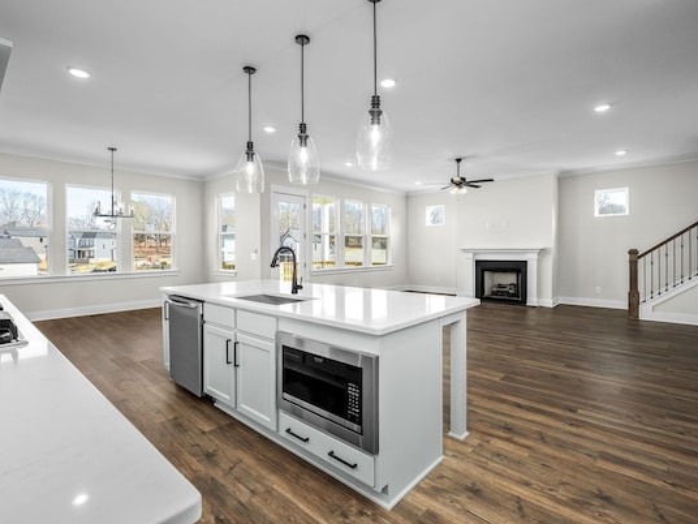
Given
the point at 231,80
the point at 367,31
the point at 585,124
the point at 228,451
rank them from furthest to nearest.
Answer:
the point at 585,124 → the point at 231,80 → the point at 367,31 → the point at 228,451

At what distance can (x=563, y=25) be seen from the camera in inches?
103

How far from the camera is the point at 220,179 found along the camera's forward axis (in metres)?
7.56

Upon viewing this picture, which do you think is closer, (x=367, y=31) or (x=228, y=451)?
(x=228, y=451)

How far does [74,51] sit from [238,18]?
1.48 m

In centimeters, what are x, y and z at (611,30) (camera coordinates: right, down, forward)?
(190, -167, 266)

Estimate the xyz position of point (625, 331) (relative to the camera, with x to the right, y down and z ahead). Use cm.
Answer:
(386, 97, 511)

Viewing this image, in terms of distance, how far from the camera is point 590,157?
623 centimetres

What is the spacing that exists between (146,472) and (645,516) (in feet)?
7.02

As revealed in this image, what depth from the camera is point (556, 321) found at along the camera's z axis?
5913 mm

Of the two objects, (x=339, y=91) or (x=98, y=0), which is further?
(x=339, y=91)

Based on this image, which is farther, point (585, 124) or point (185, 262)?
point (185, 262)

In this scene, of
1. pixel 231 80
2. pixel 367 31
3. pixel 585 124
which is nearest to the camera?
pixel 367 31

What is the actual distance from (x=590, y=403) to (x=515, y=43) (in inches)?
112

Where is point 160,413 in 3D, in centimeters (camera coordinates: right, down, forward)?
(-137, 111, 281)

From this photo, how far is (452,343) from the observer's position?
234 centimetres

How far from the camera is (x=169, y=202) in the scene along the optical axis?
25.2 feet

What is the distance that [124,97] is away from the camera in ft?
12.9

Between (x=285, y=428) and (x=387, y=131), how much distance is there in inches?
72.6

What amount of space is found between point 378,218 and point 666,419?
739 centimetres

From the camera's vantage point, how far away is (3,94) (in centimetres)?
393

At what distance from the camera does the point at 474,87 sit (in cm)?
365

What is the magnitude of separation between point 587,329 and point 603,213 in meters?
2.99
